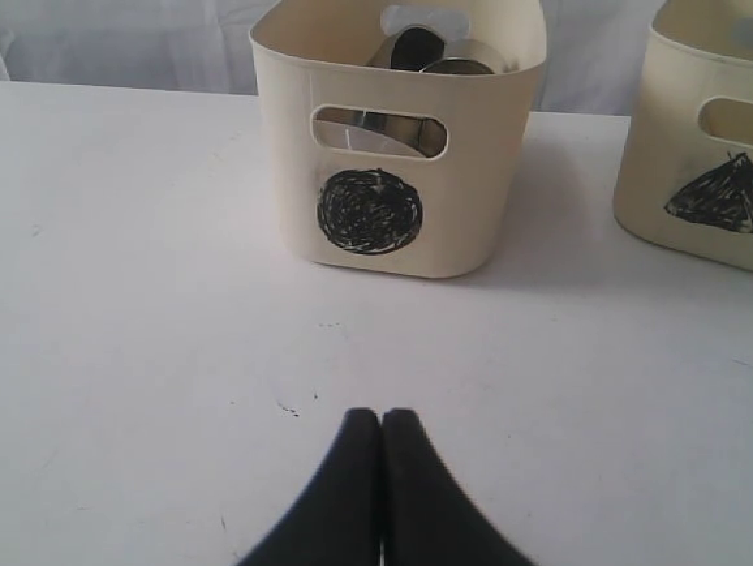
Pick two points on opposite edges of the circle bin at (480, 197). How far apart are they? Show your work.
Real size ≈ 15.4 cm
Edges: (269, 139), (523, 139)
Apparent size = 523 - 269 = 254 px
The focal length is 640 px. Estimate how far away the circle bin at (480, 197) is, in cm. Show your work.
Depth = focal length × real size / apparent size = 640 × 15.4 / 254 = 38.8 cm
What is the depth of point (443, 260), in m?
0.421
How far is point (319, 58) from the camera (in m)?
0.505
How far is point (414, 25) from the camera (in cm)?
50.8
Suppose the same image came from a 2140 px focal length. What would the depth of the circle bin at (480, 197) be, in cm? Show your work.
Depth = focal length × real size / apparent size = 2140 × 15.4 / 254 = 129.7 cm
